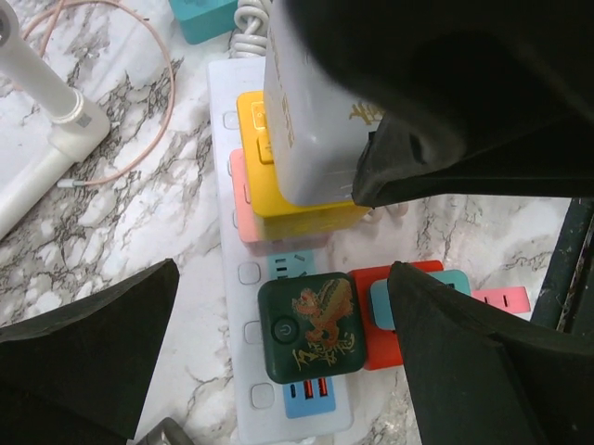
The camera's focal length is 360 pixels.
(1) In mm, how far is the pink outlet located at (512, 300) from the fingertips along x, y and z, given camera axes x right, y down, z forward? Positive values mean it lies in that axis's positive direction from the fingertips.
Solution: (138, 27, 73)
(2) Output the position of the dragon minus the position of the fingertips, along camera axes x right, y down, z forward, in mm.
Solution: (22, 26, 55)
